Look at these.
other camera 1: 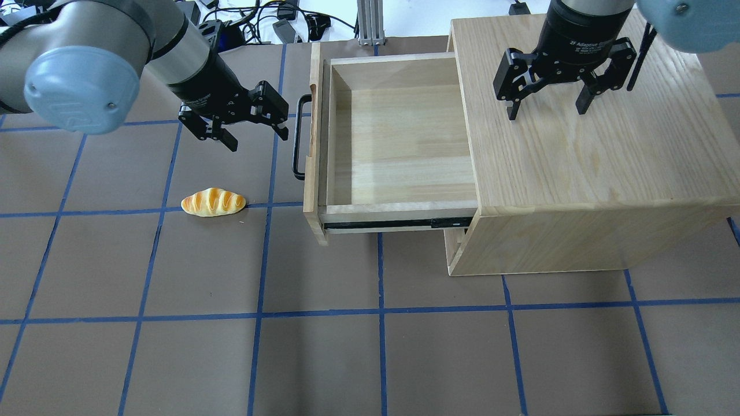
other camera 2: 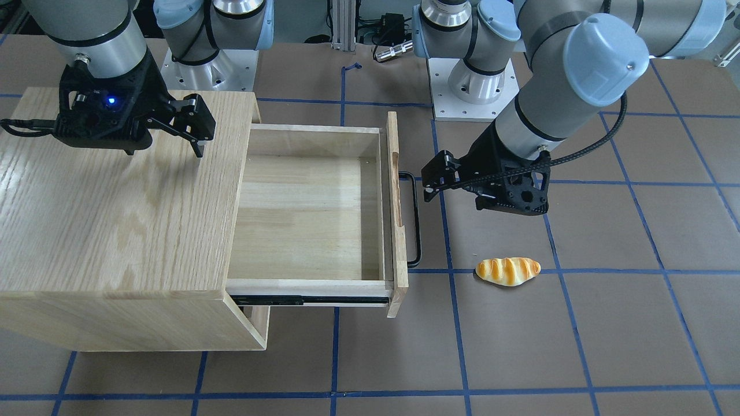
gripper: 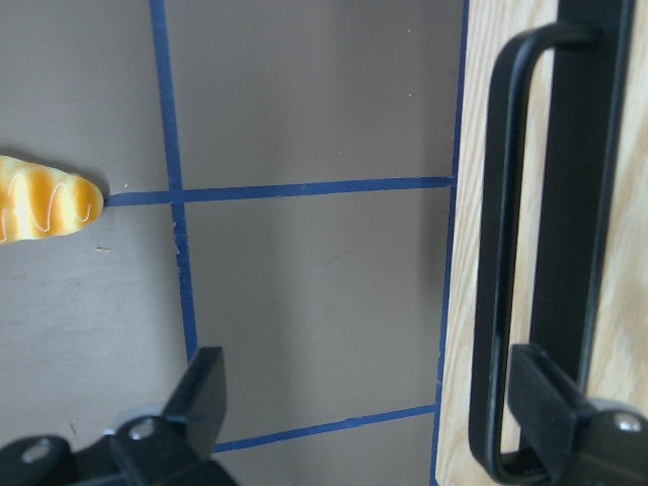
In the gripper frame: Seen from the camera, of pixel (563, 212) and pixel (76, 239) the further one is pixel (76, 239).
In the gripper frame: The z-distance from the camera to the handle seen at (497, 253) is 158 millimeters.
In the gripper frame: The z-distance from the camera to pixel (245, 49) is 347 millimeters.
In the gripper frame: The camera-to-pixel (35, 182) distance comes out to 315 millimeters.
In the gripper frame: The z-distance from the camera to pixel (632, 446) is 93 millimeters.
